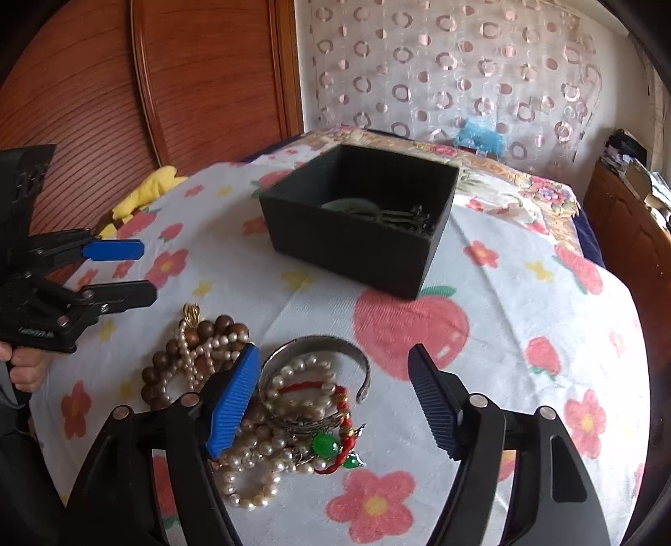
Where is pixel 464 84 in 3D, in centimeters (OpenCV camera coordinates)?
(90.7, -139.2, 123.4)

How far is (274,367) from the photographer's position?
14.2 cm

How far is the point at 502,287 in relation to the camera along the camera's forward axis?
176 mm

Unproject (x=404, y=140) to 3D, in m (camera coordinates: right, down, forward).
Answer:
(0.363, -0.742, 1.170)

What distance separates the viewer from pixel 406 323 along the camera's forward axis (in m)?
0.163

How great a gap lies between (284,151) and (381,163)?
35.51 inches

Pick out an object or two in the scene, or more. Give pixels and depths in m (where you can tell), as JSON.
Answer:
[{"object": "green bangle", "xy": [352, 207]}, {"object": "wavy hairpin", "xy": [405, 219], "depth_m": 0.226}, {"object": "silver cuff", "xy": [319, 349], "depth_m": 0.151}, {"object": "green stone", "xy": [325, 444], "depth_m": 0.104}, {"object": "black box", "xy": [361, 244], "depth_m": 0.160}]

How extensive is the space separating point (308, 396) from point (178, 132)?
97.8cm

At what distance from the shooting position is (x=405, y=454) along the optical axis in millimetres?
108

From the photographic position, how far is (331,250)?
0.179m

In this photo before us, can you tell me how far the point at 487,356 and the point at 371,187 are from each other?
0.194m

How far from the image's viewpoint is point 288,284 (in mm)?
192

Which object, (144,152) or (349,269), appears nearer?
(349,269)

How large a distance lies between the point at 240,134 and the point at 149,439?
3.897 feet

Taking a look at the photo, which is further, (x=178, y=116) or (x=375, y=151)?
(x=178, y=116)

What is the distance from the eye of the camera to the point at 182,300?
18.6 centimetres

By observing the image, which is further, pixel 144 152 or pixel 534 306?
pixel 144 152

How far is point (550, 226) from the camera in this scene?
2.289ft
